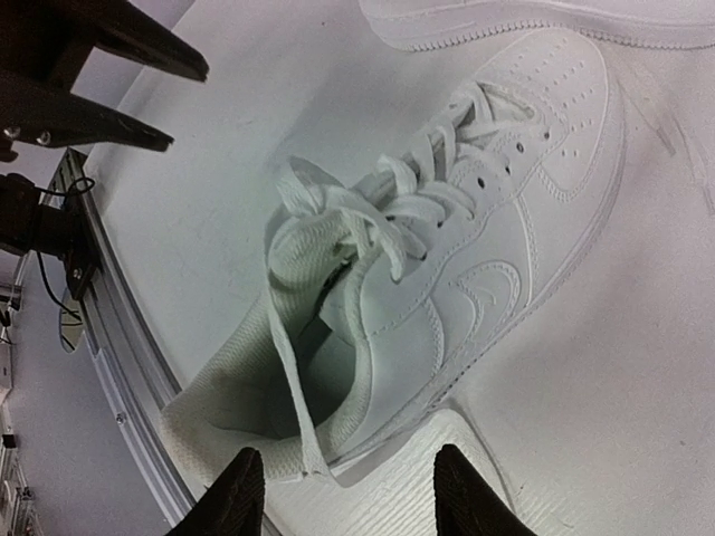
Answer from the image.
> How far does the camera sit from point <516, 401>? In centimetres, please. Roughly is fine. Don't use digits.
eighteen centimetres
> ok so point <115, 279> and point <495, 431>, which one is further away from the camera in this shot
point <115, 279>
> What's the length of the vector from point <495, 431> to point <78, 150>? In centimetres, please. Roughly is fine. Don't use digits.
seventy centimetres
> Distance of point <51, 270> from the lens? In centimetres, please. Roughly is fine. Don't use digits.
forty-nine centimetres
